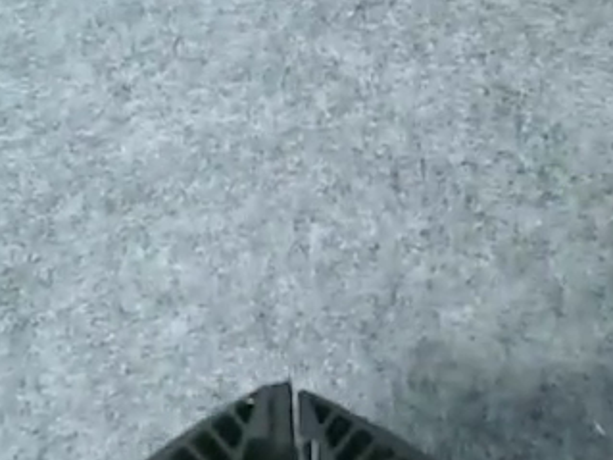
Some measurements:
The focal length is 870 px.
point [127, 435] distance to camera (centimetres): 19.4
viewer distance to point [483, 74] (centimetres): 22.8
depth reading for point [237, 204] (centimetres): 22.1
